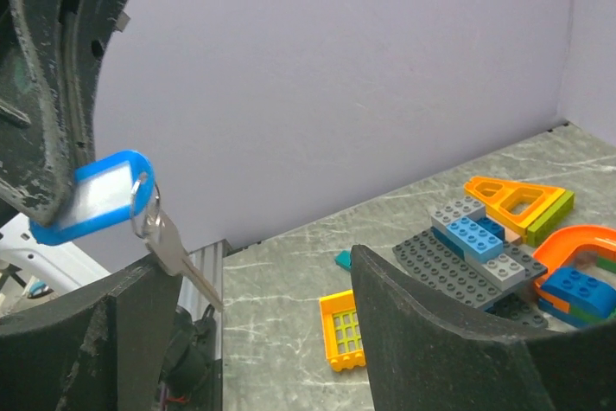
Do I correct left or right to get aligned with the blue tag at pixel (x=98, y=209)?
Should be left.

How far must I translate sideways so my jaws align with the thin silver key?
Just about 3.1 cm to the left.

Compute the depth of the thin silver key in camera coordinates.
It's about 11.8 cm away.

